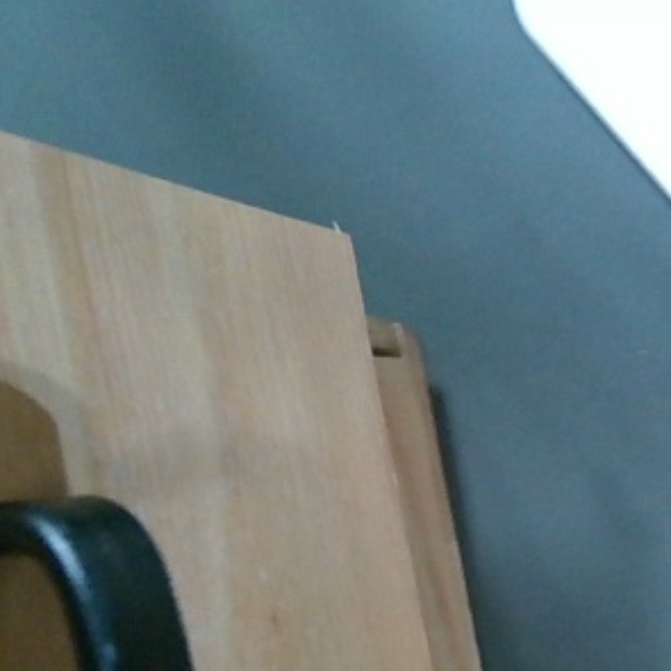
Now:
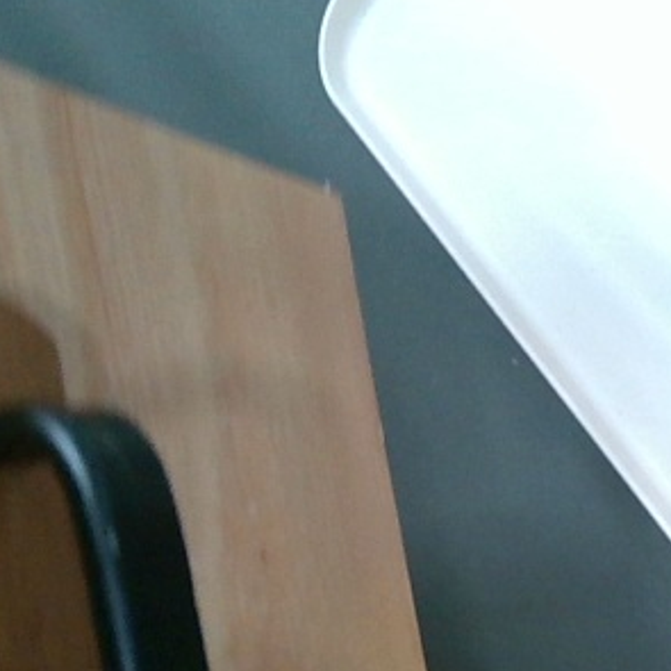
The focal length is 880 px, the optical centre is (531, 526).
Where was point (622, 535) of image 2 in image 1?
out of view
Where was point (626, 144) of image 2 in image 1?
out of view
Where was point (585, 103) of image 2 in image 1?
out of view
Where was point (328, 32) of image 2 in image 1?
out of view
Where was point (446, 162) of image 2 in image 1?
out of view
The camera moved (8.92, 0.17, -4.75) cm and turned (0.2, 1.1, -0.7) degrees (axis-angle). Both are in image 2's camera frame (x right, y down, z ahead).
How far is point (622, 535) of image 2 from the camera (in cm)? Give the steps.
Same point in image 1: out of view, so can't triangulate
Estimated depth ~ 37.3 cm
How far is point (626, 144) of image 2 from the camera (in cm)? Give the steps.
Same point in image 1: out of view, so can't triangulate
Estimated depth ~ 34.9 cm
